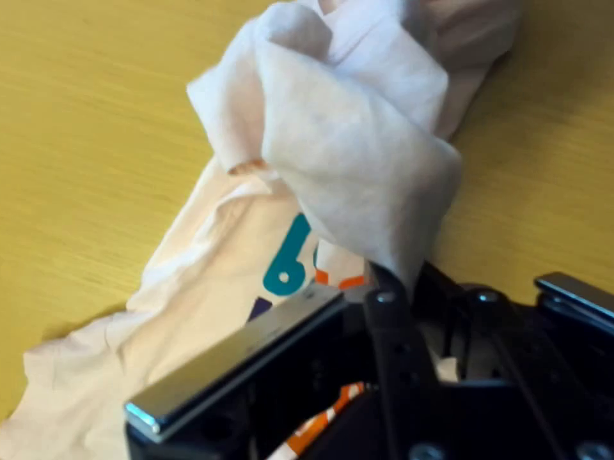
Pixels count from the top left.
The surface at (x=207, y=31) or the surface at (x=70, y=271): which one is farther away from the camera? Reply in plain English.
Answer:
The surface at (x=70, y=271), I'd say.
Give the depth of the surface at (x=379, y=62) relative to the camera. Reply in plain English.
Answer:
Maybe 15.8 cm.
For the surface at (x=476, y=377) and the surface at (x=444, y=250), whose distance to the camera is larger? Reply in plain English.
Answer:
The surface at (x=444, y=250) is the farther one.
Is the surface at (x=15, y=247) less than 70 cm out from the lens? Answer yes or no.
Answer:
yes
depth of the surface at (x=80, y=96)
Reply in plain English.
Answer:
About 27.1 cm from the camera.
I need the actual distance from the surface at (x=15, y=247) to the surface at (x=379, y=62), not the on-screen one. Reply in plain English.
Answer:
Straight line: 26.8 cm.
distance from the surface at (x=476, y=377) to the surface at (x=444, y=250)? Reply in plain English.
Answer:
About 15.1 cm.
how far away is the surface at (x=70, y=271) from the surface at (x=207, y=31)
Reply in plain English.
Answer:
They're about 17.4 cm apart.
